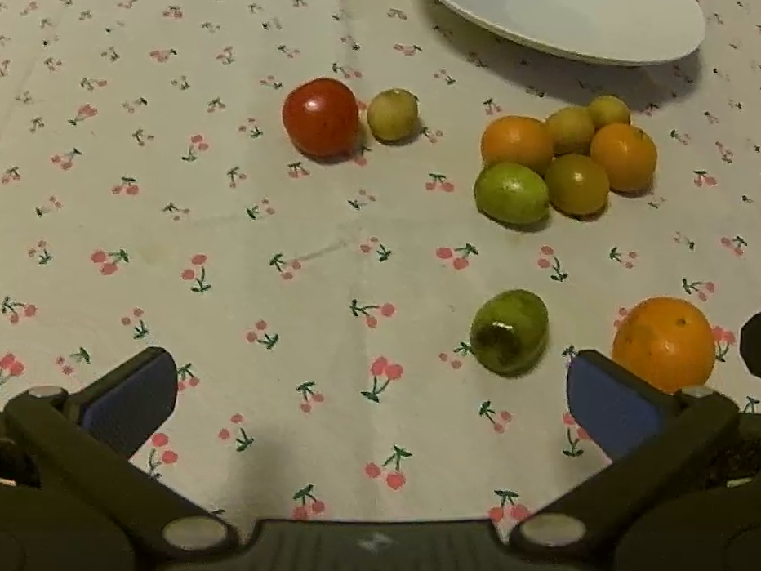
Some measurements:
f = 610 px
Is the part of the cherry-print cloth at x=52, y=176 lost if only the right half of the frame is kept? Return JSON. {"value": "yes"}
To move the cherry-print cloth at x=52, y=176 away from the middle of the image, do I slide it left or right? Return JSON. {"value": "left"}
